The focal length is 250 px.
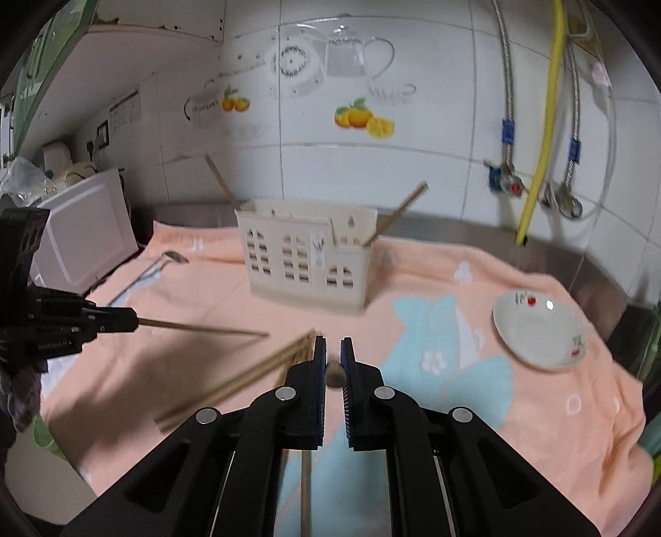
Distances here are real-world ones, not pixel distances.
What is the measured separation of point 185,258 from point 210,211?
11.8 centimetres

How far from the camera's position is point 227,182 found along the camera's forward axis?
1.560ft

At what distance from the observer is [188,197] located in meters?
0.517

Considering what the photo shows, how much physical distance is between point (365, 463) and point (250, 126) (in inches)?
21.20

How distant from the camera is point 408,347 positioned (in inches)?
12.60

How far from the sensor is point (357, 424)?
0.069 m

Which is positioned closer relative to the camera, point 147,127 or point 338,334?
point 338,334

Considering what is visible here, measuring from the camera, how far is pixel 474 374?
0.889 feet

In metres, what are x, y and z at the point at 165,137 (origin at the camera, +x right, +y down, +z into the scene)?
(-0.389, -0.339, 0.438)

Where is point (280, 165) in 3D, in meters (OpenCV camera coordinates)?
(-0.092, -0.215, 0.432)

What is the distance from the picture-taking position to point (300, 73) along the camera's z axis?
0.325 metres

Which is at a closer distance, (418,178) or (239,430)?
(239,430)

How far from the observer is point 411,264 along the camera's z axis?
434 mm

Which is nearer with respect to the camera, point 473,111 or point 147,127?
point 473,111

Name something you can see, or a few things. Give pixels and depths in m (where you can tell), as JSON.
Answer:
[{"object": "white appliance", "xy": [83, 231]}, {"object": "yellow hose", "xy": [548, 125]}, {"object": "white plate", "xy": [539, 335], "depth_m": 0.299}]

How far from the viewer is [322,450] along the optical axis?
206mm

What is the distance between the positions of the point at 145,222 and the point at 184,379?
525 millimetres

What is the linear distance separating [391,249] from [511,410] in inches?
12.62
